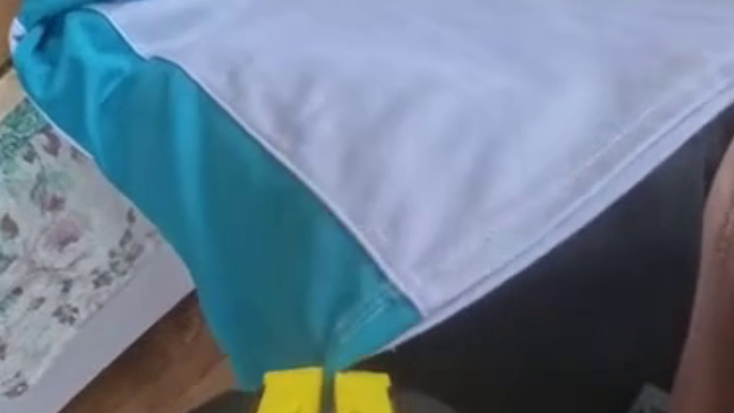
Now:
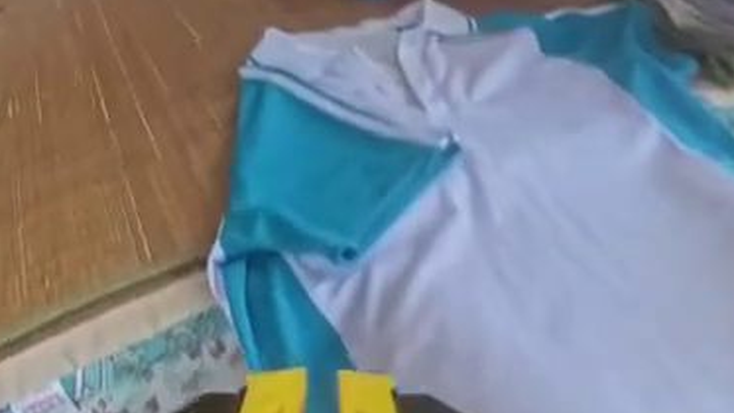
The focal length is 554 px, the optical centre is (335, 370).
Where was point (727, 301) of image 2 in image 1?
out of view
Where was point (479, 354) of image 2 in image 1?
[279, 31]
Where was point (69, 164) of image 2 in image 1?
out of view
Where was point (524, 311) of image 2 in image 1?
out of view
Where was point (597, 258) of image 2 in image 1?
out of view
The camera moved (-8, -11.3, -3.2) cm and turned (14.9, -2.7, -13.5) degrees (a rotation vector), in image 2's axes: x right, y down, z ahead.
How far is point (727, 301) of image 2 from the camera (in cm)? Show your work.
Same point in image 1: out of view, so can't triangulate
Depth ≈ 36.8 cm
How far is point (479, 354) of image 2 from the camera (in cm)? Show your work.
Same point in image 1: (279, 31)
Lens distortion: too large to triangulate
Depth ≈ 38.1 cm
